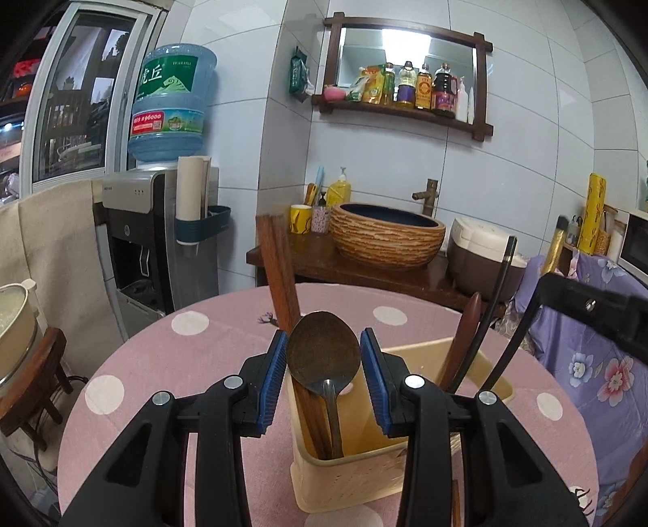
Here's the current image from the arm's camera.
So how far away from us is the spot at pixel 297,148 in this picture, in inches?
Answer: Approx. 35.4 in.
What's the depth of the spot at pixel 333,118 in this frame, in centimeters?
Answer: Approx. 93.0 cm.
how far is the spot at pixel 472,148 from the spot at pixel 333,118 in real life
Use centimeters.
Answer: Approx. 61.3 cm.
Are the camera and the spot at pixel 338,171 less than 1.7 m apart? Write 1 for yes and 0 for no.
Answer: 1
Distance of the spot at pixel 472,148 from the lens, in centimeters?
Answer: Approx. 81.5 cm.
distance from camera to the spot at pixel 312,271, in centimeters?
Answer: Approx. 67.7 cm.
